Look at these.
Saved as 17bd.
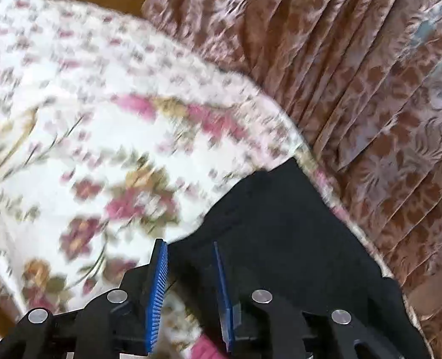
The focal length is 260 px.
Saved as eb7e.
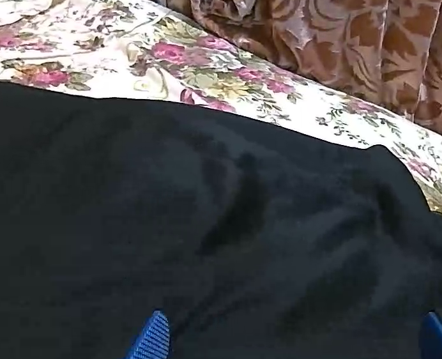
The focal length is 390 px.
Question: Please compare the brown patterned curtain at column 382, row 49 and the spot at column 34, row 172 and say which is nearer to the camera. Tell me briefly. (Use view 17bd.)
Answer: Closer: the spot at column 34, row 172

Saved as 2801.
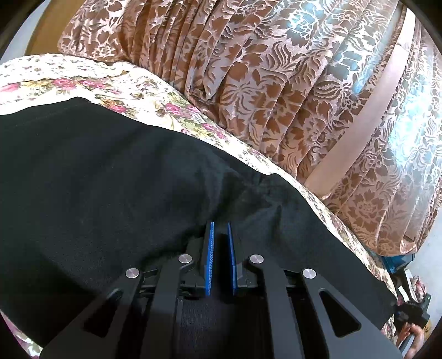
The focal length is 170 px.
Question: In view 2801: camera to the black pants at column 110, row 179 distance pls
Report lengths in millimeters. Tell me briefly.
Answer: 105 mm.

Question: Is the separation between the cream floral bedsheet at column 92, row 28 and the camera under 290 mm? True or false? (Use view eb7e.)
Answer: False

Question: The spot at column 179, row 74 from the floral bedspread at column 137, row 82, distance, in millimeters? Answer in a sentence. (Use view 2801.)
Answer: My estimate is 131 mm.

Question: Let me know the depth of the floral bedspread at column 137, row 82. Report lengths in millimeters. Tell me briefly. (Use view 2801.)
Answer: Roughly 351 mm.

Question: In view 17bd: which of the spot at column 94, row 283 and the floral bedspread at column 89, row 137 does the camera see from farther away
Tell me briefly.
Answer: Probably the floral bedspread at column 89, row 137.

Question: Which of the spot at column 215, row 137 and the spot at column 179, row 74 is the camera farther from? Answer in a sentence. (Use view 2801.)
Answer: The spot at column 179, row 74 is more distant.

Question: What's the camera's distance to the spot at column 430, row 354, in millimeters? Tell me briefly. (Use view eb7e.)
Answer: Approximately 90 mm.

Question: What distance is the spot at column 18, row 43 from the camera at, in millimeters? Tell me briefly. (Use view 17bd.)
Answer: Around 200 mm.

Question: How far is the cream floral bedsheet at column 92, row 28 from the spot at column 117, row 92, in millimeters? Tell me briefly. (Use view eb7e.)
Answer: Around 187 mm, point to point.

